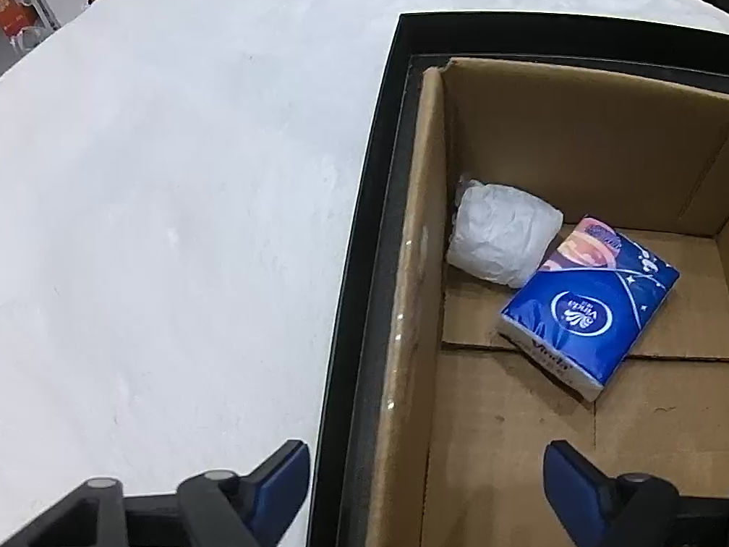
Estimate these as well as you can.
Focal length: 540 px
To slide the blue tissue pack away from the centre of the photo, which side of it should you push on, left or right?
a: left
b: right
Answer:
a
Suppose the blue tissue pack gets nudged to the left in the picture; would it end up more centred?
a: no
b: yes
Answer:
b
